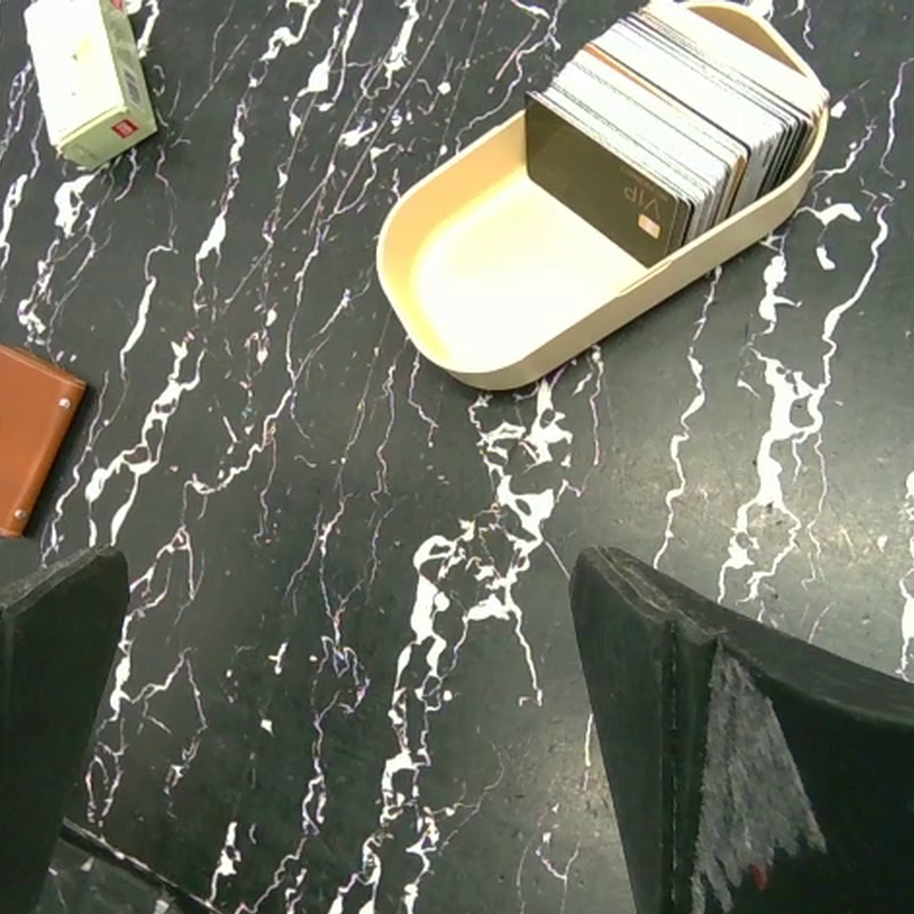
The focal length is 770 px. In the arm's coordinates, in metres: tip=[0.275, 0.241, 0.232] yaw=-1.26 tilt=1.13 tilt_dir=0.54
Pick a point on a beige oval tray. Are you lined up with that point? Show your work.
Beige oval tray: pixel (501, 282)
Where the gripper would land if lowered vertically: (563, 596)
Gap right in the picture ≈ -0.021 m
Gap up in the picture ≈ 0.151 m
Picture right, in the arm's axes = (cos(yaw), sin(yaw)) = (cos(-1.26), sin(-1.26)) = (0.306, -0.952)
Picture up, in the arm's axes = (-sin(yaw), cos(yaw)) = (0.952, 0.306)
Move = gap right * picture right + gap up * picture up = -0.021 * (0.306, -0.952) + 0.151 * (0.952, 0.306) = (0.137, 0.066) m
Target = tip + move = (0.275, 0.241) + (0.137, 0.066) = (0.412, 0.307) m
Distance to move = sqrt(0.137^2 + 0.066^2) = 0.152 m
Lined up (within 0.02 m)? 0.152 >= 0.02, so no
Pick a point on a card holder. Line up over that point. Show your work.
Card holder: pixel (14, 416)
Where the gripper would land if lowered vertically: (563, 596)
Gap right in the picture ≈ -0.325 m
Gap up in the picture ≈ 0.113 m
Picture right, in the arm's axes = (cos(yaw), sin(yaw)) = (cos(-1.26), sin(-1.26)) = (0.306, -0.952)
Picture up, in the arm's axes = (-sin(yaw), cos(yaw)) = (0.952, 0.306)
Move = gap right * picture right + gap up * picture up = -0.325 * (0.306, -0.952) + 0.113 * (0.952, 0.306) = (0.008, 0.344) m
Target = tip + move = (0.275, 0.241) + (0.008, 0.344) = (0.283, 0.585) m
Distance to move = sqrt(0.008^2 + 0.344^2) = 0.344 m
Lined up to begin with (within 0.02 m)? 0.344 >= 0.02, so no
